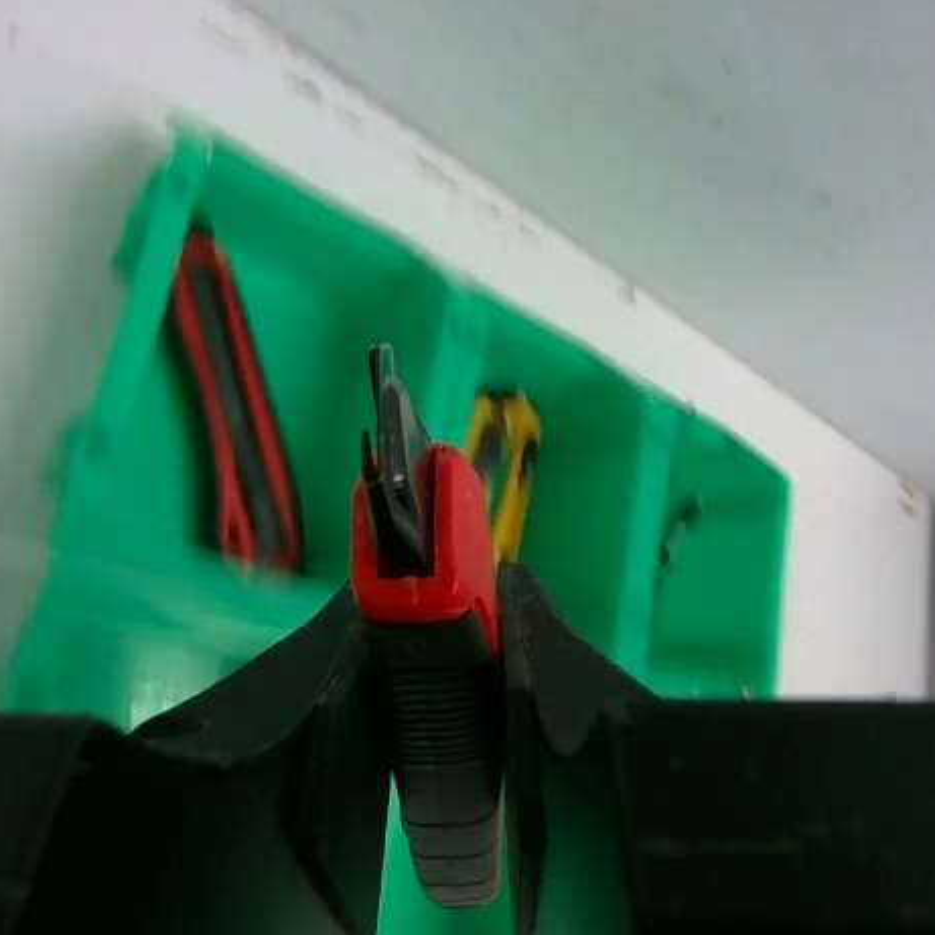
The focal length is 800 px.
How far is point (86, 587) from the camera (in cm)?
21.9
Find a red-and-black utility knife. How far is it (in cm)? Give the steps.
Position in the image: (260, 522)
Edge pixels: (199, 225), (265, 564)
Span in the image = √((265 - 199)² + (564 - 225)²) = 345 px
Real span ≈ 13.8 cm
Depth = focal length · real span / span in the image = 800 · 13.8 / 345 = 32.0 cm
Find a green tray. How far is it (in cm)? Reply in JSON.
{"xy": [142, 617], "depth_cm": 22.8}
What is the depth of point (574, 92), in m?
0.37
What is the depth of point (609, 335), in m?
0.49
